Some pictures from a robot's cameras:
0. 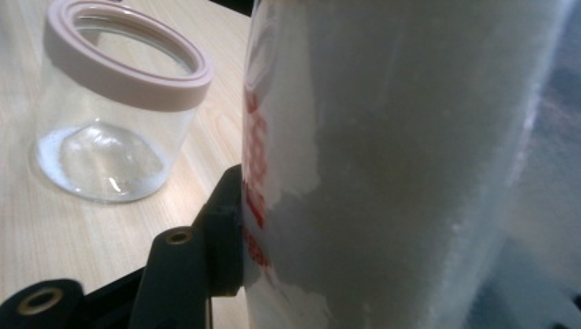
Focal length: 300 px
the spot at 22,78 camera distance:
22 cm
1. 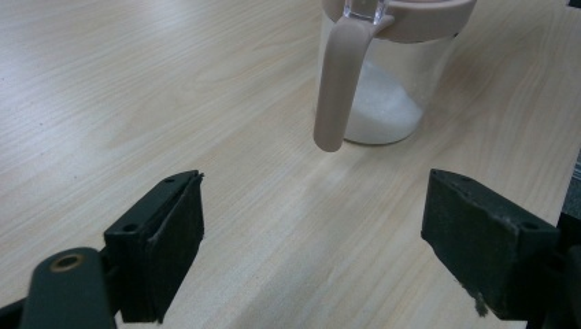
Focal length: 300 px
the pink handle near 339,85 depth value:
14 cm
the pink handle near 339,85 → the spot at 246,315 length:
11 cm
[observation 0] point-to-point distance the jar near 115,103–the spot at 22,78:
14 cm
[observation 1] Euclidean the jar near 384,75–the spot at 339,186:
7 cm
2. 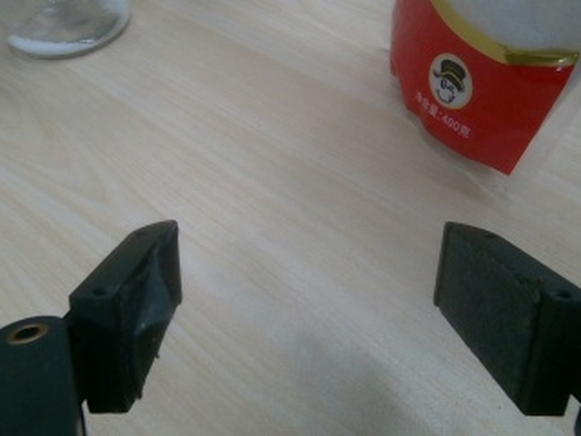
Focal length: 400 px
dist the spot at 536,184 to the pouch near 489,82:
6 cm
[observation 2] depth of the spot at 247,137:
20 cm
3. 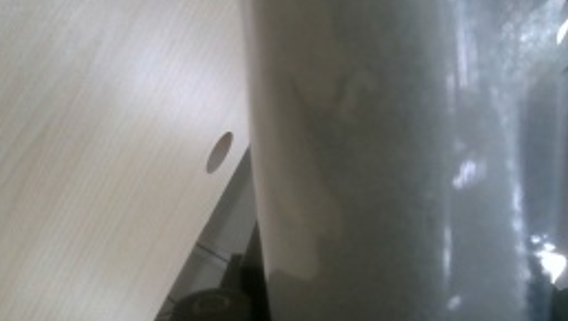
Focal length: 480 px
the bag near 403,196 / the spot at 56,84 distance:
23 cm
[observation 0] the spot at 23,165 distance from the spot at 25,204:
3 cm
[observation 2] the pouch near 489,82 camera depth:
15 cm
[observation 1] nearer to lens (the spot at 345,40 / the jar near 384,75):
the spot at 345,40
